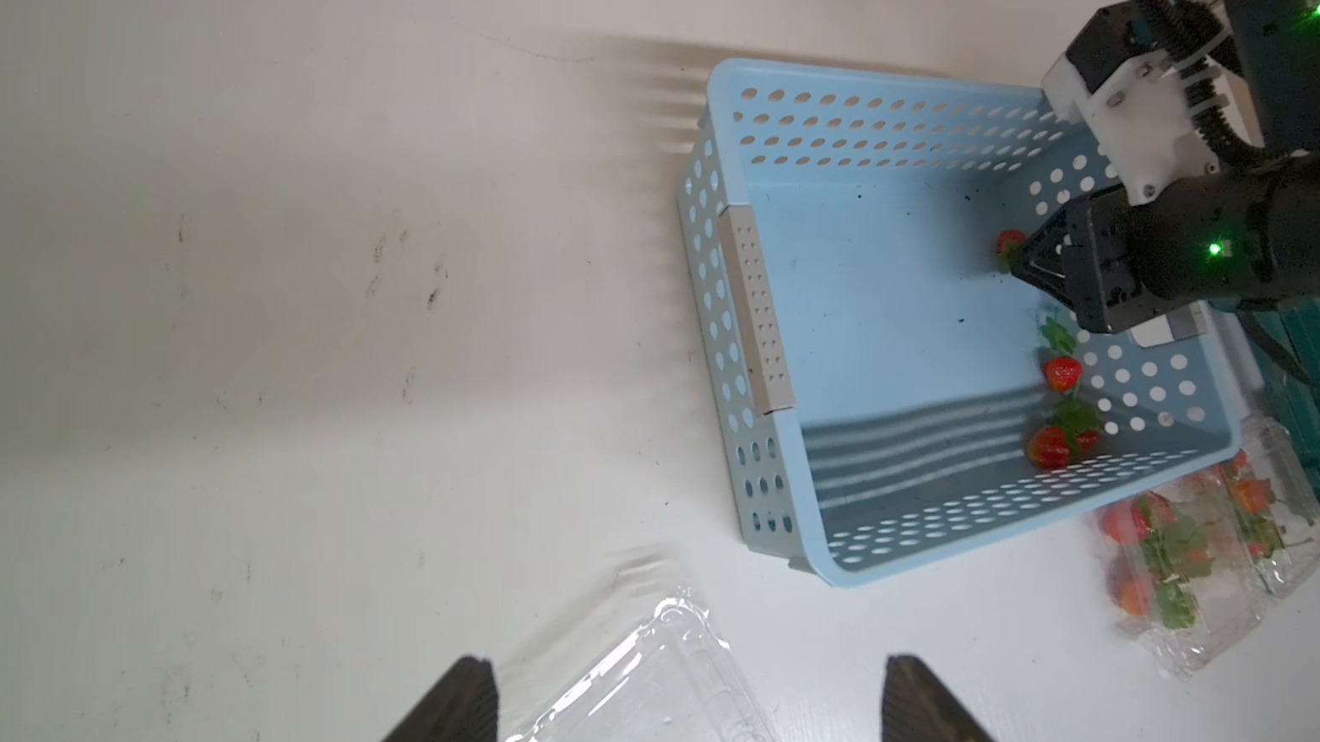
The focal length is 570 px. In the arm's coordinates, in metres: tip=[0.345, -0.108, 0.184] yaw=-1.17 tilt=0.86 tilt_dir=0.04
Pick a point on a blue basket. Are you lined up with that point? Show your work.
Blue basket: at (859, 181)
Where the gripper would land if it went straight down: (544, 610)
Gap right in the picture ≈ 0.179 m
Gap up in the picture ≈ 0.235 m
Picture right, in the arm's axes = (cos(yaw), sin(yaw)) = (cos(-1.17), sin(-1.17)) = (0.390, -0.921)
Picture up, in the arm's axes = (-sin(yaw), cos(yaw)) = (0.921, 0.390)
Move = gap right * picture right + gap up * picture up = 0.179 * (0.390, -0.921) + 0.235 * (0.921, 0.390) = (0.286, -0.073) m
New position = tip + move = (0.345, -0.108) + (0.286, -0.073) = (0.631, -0.181) m
Distance to move = sqrt(0.286^2 + (-0.073)^2) = 0.295 m
Lined up (within 0.02 m)? 0.295 >= 0.02, so no
